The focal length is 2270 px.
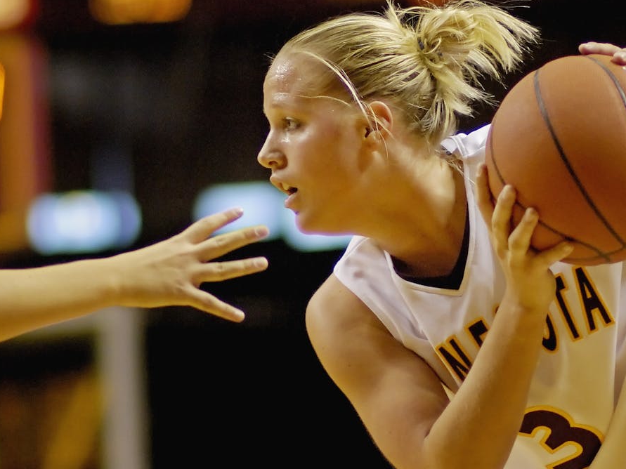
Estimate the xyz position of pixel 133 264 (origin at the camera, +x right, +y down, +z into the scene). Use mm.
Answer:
(-340, 56, 4290)

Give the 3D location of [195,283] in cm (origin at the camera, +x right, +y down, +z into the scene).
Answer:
(-23, 10, 448)

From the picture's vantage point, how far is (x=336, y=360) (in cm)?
483

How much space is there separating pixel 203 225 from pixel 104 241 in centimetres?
1321

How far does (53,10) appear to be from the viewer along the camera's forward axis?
1367 cm

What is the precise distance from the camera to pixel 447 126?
5.10 metres

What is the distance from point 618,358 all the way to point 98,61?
1347cm

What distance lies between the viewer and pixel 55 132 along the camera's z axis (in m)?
18.2

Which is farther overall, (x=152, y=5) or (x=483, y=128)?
(x=152, y=5)

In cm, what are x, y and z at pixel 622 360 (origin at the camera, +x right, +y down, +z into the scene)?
(65, 26, 475)

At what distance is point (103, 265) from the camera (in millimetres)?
4244

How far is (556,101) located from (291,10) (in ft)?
30.9

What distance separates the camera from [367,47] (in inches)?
193

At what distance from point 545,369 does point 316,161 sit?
0.65 meters

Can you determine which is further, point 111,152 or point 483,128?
point 111,152

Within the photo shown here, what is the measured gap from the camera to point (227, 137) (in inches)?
694

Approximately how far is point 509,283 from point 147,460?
51.2 feet

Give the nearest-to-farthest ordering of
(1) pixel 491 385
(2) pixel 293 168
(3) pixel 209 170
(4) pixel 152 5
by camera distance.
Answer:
1. (1) pixel 491 385
2. (2) pixel 293 168
3. (4) pixel 152 5
4. (3) pixel 209 170

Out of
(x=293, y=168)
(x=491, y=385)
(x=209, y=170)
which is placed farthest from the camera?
(x=209, y=170)

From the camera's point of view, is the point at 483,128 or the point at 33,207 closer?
the point at 483,128

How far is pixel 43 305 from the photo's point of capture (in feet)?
13.4

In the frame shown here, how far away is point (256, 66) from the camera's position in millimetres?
17087

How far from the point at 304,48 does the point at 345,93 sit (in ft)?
0.48
